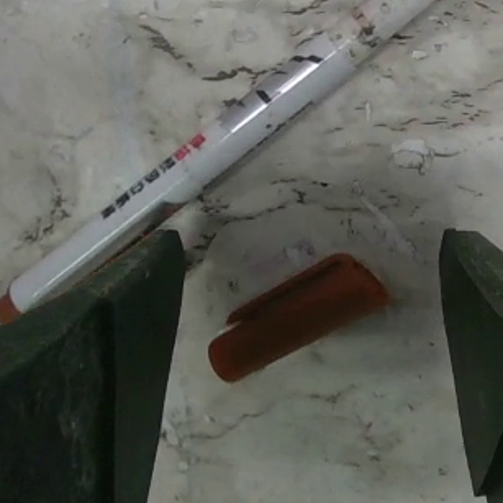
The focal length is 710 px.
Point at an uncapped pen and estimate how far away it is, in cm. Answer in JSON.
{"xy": [254, 112], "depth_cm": 14.3}
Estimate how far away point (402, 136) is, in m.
0.151
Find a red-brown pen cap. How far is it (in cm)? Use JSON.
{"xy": [297, 315], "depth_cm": 15.7}
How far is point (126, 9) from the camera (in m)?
0.150
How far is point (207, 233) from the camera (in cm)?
16.1
